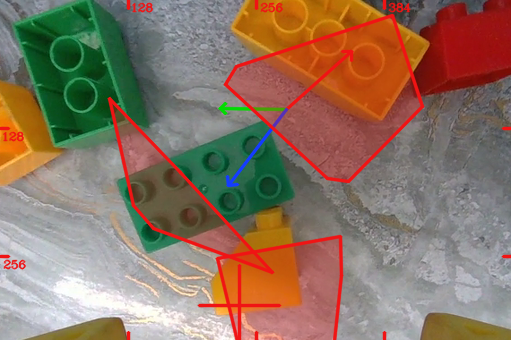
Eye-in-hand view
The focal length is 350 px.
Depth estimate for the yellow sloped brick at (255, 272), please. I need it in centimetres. 12.4
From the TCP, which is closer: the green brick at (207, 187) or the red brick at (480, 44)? green brick
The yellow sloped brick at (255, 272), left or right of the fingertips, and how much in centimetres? left 0.6
